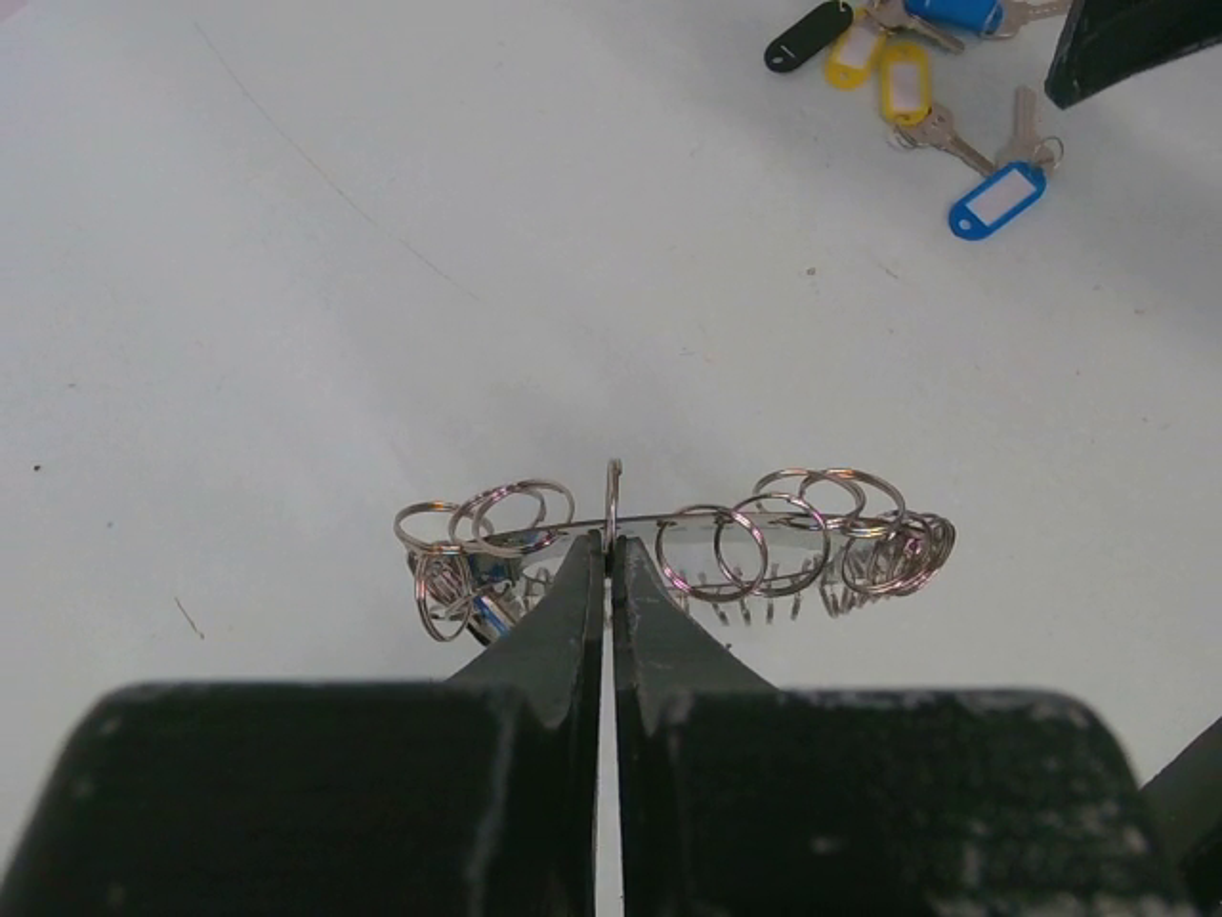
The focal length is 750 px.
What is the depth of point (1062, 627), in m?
0.304
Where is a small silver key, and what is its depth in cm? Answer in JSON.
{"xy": [936, 132], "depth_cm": 35.7}
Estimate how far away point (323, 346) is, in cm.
37.1
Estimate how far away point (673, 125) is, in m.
0.378
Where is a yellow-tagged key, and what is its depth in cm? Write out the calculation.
Pixel: (905, 81)
Opposite edges: (881, 84), (930, 84)
Apparent size = 930 - 881 = 49 px
True size ≈ 2.4 cm
Distance = focal length × true size / apparent size = 750 × 2.4 / 49 = 36.7 cm
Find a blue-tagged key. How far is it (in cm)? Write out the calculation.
Pixel: (1016, 186)
Opposite edges: (953, 232), (1040, 169)
Apparent size = √((1040 - 953)² + (232 - 169)²) = 107 px
True size ≈ 5.2 cm
Distance = focal length × true size / apparent size = 750 × 5.2 / 107 = 36.4 cm
